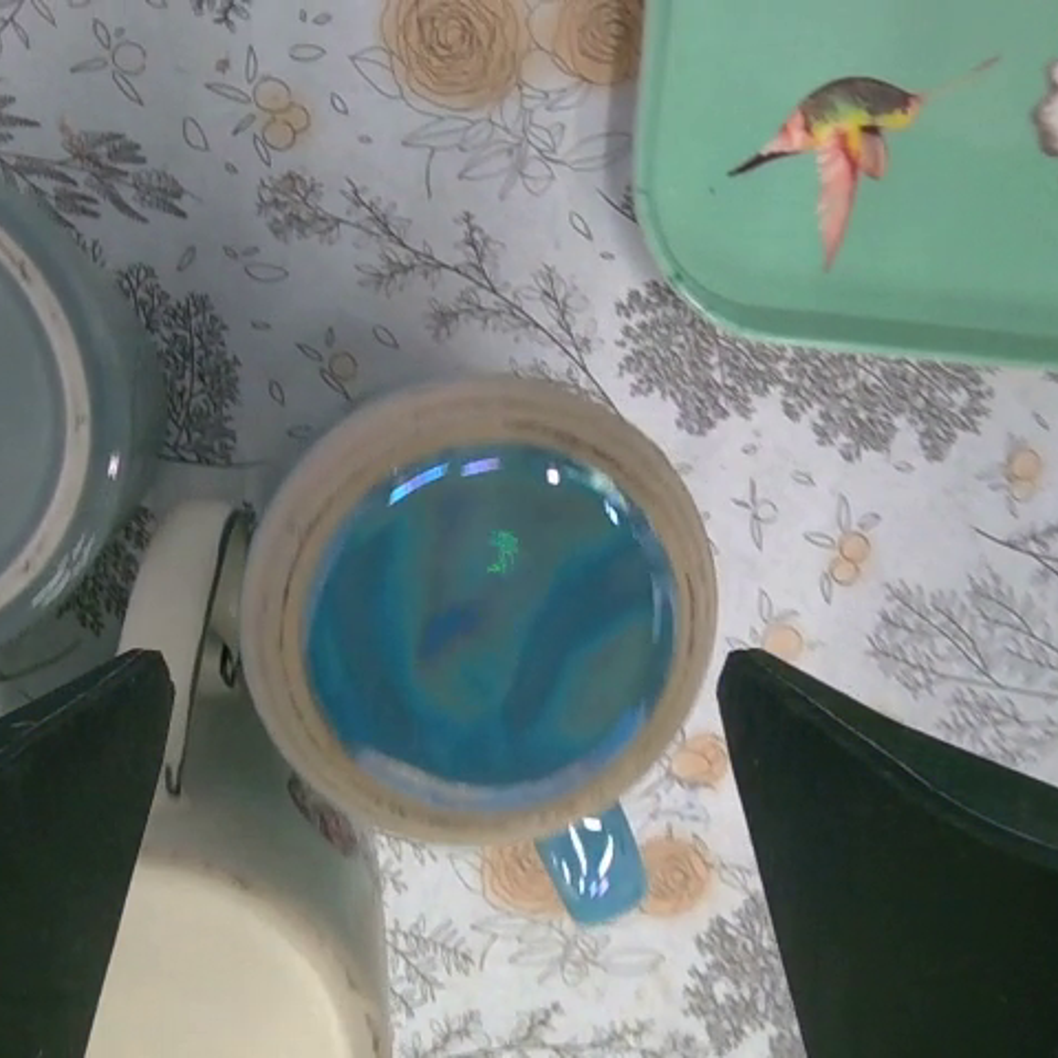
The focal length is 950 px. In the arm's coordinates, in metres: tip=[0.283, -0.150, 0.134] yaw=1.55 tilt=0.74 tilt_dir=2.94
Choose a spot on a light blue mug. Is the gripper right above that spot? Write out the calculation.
Light blue mug: at (483, 596)
Going straight down, the gripper lands at: (442, 641)
Gap right in the image ≈ 0.007 m
Gap up in the image ≈ 0.007 m
Image right, in the arm's axes = (cos(yaw), sin(yaw)) = (cos(1.55), sin(1.55)) = (0.021, 1.000)
Image up, in the arm's axes = (-sin(yaw), cos(yaw)) = (-1.000, 0.021)
Move = gap right × image right + gap up × image up = 0.007 × (0.021, 1.000) + 0.007 × (-1.000, 0.021) = (-0.007, 0.007) m
Goal = tip + move = (0.283, -0.150) + (-0.007, 0.007) = (0.276, -0.143) m
Length of the move = √((-0.007)² + 0.007²) = 0.010 m
Lined up (within 0.02 m)? 0.010 < 0.02, so yes
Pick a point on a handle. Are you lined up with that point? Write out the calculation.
Handle: at (587, 854)
Going straight down, the gripper lands at: (442, 641)
Gap right in the image ≈ 0.032 m
Gap up in the image ≈ -0.050 m
Image right, in the arm's axes = (cos(yaw), sin(yaw)) = (cos(1.55), sin(1.55)) = (0.021, 1.000)
Image up, in the arm's axes = (-sin(yaw), cos(yaw)) = (-1.000, 0.021)
Move = gap right × image right + gap up × image up = 0.032 × (0.021, 1.000) + (-0.050) × (-1.000, 0.021) = (0.051, 0.031) m
Goal = tip + move = (0.283, -0.150) + (0.051, 0.031) = (0.334, -0.119) m
Length of the move = √(0.051² + 0.031²) = 0.060 m
Lined up (within 0.02 m)? 0.060 ≥ 0.02, so no
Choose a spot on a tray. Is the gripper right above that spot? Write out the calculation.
Tray: at (957, 281)
Going straight down, the gripper lands at: (442, 641)
Gap right in the image ≈ 0.167 m
Gap up in the image ≈ 0.074 m
Image right, in the arm's axes = (cos(yaw), sin(yaw)) = (cos(1.55), sin(1.55)) = (0.021, 1.000)
Image up, in the arm's axes = (-sin(yaw), cos(yaw)) = (-1.000, 0.021)
Move = gap right × image right + gap up × image up = 0.167 × (0.021, 1.000) + 0.074 × (-1.000, 0.021) = (-0.070, 0.169) m
Goal = tip + move = (0.283, -0.150) + (-0.070, 0.169) = (0.213, 0.019) m
Length of the move = √((-0.070)² + 0.169²) = 0.183 m
Lined up (within 0.02 m)? 0.183 ≥ 0.02, so no
